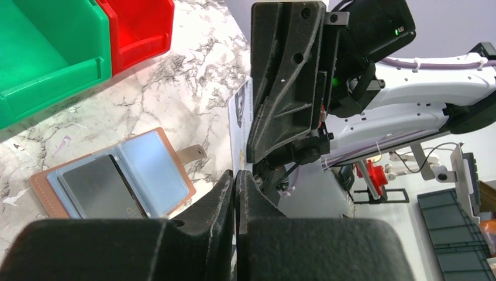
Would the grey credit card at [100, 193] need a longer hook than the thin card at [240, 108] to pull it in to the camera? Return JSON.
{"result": "yes"}
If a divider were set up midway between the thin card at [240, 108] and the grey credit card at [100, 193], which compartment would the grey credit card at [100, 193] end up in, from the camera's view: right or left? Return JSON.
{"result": "left"}
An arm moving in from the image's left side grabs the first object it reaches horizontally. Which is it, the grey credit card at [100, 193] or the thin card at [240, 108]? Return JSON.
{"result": "the grey credit card"}
